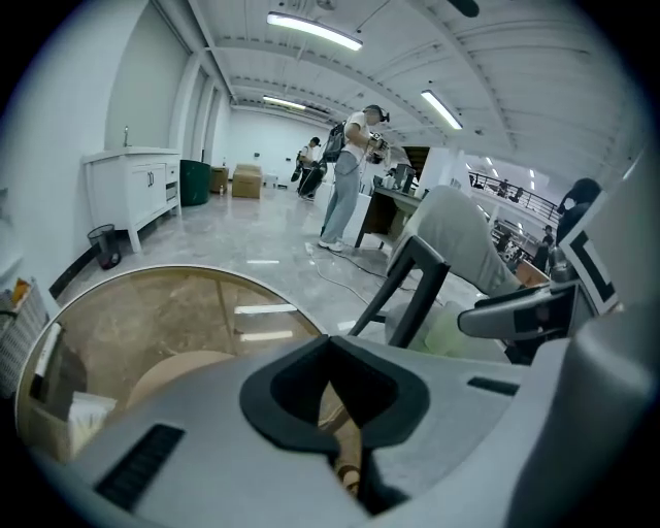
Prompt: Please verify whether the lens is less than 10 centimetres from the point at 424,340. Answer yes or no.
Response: no

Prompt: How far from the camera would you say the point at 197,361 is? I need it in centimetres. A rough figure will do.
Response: I'd say 32 centimetres.

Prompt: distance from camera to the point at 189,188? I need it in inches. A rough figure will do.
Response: Around 66 inches.

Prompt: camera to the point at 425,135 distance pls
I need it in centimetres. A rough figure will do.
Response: Around 330 centimetres.

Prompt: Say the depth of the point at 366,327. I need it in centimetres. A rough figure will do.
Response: That's 83 centimetres.

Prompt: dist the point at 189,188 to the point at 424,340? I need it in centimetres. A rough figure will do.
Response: About 286 centimetres, straight-line.

